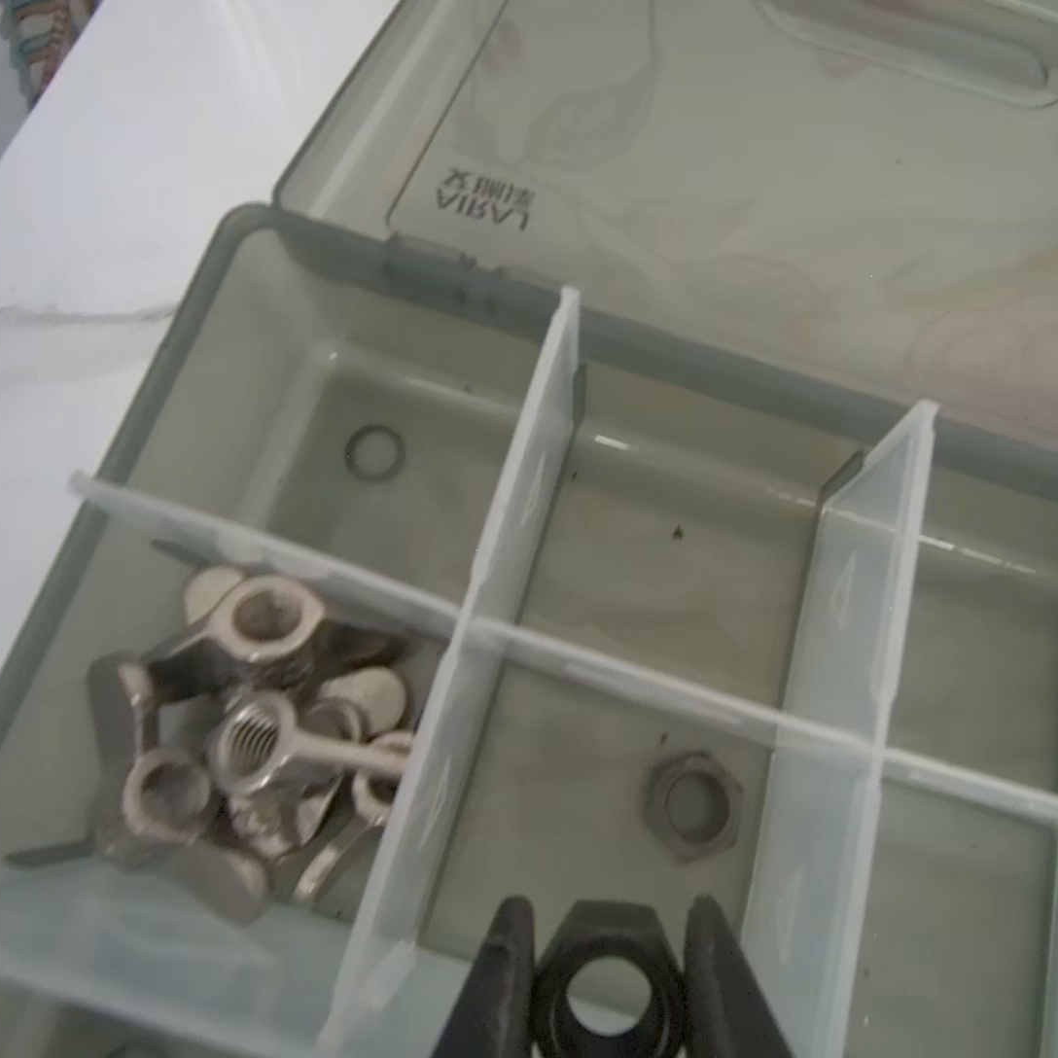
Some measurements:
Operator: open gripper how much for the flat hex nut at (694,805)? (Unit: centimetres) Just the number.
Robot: 2.4
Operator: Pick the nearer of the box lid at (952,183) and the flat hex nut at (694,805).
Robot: flat hex nut
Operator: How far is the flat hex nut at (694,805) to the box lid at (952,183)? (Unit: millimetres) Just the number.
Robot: 198
